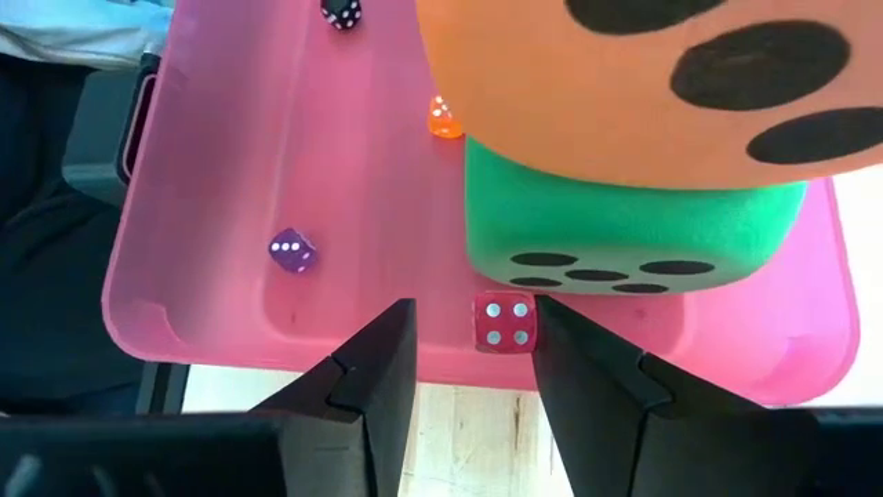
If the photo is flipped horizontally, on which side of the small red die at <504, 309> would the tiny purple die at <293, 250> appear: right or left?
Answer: Right
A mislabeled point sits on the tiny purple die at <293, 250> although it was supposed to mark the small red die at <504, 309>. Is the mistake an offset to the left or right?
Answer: Left
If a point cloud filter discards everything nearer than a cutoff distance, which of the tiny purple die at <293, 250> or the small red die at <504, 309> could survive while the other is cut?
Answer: The tiny purple die
